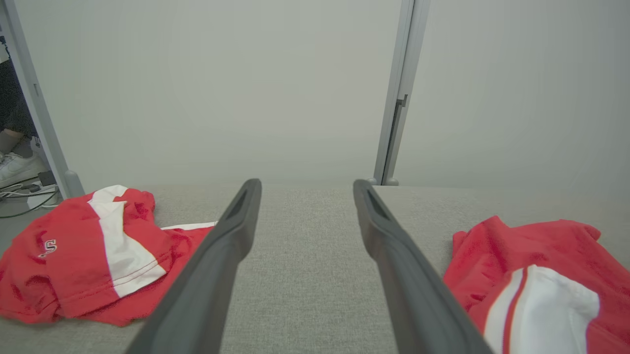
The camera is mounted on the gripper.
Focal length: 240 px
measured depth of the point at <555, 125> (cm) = 70.6
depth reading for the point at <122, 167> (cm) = 73.1
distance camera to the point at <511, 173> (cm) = 77.4
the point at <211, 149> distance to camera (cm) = 71.4
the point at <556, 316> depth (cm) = 15.3
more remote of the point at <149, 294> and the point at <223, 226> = point at <149, 294>
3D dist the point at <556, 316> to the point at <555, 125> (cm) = 82.7
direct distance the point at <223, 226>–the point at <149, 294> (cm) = 21.3
